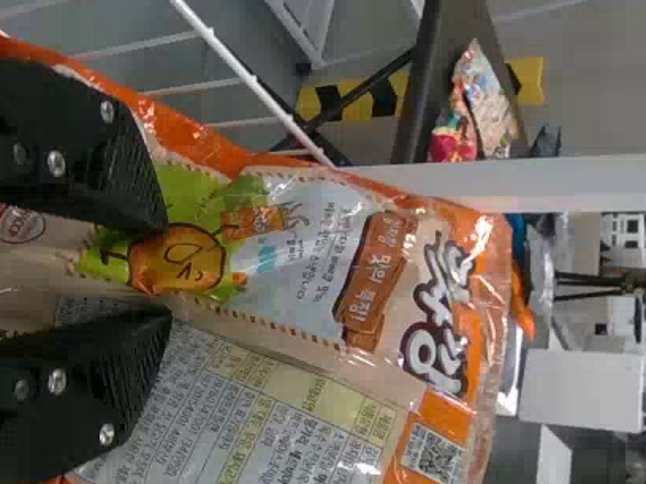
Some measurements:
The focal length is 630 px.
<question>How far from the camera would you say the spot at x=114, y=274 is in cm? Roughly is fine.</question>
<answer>Roughly 16 centimetres.</answer>
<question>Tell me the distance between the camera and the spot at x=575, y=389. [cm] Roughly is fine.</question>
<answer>Roughly 440 centimetres.</answer>
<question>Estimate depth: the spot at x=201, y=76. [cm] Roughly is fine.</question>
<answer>Roughly 180 centimetres.</answer>
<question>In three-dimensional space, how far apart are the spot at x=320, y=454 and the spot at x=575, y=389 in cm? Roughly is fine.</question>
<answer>Roughly 477 centimetres.</answer>
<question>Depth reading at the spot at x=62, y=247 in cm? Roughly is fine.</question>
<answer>Roughly 16 centimetres.</answer>
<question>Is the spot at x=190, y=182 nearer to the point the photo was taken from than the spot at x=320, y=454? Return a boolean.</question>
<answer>False</answer>
